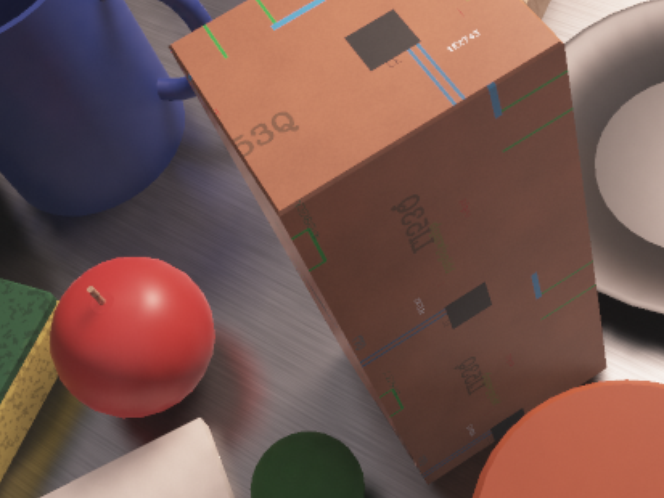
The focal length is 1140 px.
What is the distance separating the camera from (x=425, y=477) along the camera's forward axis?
406 mm

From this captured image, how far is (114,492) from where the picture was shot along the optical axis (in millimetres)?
434

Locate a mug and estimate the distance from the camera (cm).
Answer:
(50, 66), 44.4 cm

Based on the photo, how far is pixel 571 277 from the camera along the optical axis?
1.152ft

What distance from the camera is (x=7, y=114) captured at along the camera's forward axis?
457mm

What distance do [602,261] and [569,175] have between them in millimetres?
125

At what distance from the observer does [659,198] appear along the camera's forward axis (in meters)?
0.44

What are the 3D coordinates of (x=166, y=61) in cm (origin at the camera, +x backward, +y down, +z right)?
(-55.5, -9.1, -8.0)

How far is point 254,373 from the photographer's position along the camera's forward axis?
455 millimetres

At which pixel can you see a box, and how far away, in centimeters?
(417, 177), 27.5 centimeters

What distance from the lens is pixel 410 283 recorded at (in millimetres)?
308

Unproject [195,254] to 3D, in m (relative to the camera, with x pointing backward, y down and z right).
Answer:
(-0.492, 0.002, -0.058)

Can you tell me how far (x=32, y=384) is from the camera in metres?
0.46
